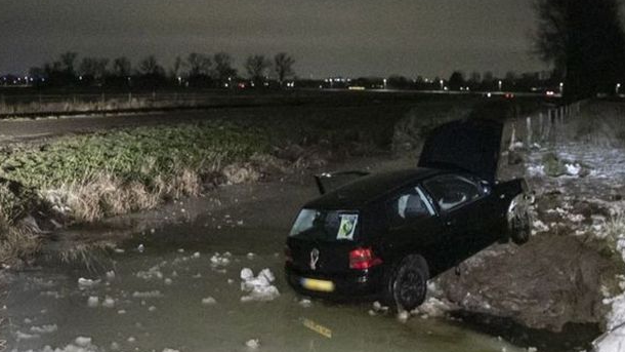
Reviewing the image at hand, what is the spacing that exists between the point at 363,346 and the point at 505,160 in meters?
14.4

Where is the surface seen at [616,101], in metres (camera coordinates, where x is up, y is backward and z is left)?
(6.86, -66.86, -27.63)

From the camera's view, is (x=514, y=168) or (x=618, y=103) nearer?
(x=514, y=168)

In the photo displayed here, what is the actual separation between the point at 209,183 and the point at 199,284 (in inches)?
350

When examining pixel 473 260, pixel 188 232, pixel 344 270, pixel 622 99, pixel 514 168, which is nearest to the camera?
pixel 344 270

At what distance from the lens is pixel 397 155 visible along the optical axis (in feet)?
83.9

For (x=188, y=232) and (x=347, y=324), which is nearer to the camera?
(x=347, y=324)

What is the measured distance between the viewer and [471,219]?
10.0 metres

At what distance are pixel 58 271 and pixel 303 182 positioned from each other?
32.2 feet

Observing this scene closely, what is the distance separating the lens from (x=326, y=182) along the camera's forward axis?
17.4m

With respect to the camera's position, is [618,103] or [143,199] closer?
[143,199]

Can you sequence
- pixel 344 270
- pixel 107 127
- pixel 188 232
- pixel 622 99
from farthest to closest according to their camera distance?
pixel 622 99 → pixel 107 127 → pixel 188 232 → pixel 344 270

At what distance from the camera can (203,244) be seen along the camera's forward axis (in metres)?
12.9

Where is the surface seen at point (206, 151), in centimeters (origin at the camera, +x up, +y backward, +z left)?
(74, -2131, 322)

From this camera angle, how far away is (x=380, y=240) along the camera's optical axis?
8538 mm

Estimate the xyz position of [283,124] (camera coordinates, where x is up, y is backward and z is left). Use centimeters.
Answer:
(217, -3005, 126)

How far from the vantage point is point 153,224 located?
47.8ft

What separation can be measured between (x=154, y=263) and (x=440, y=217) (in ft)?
15.8

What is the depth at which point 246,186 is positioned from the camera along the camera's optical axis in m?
19.3

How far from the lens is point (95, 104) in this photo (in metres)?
40.8

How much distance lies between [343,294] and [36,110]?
31260 millimetres

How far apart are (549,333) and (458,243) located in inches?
62.5

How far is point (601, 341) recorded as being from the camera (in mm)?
8144
